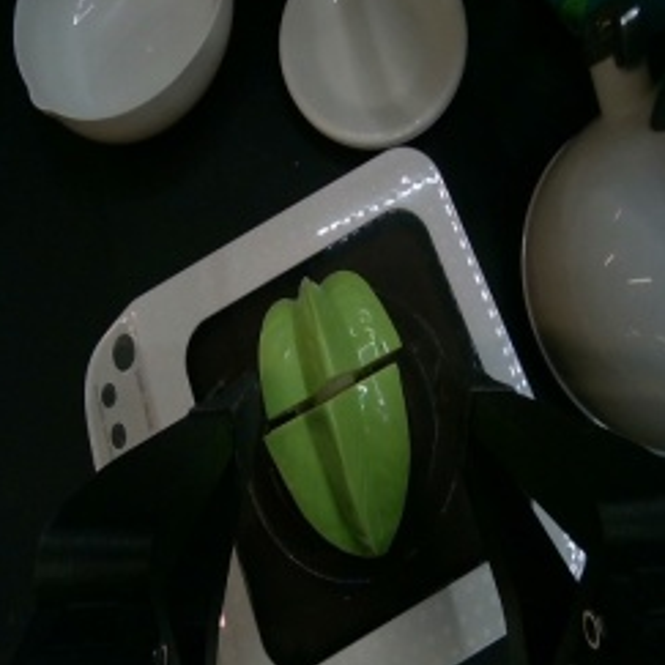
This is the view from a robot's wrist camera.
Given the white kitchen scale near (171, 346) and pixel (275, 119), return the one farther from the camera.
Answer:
Pixel (275, 119) is the more distant one.
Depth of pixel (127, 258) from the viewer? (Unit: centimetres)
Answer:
Depth: 25.0 centimetres.
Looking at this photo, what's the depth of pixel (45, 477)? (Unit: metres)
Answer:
Around 0.225 metres.
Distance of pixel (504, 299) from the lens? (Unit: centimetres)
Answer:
23.2 centimetres from the camera.
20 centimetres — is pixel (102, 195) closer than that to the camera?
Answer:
No.
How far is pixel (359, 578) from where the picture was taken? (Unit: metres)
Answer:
About 0.202 metres.
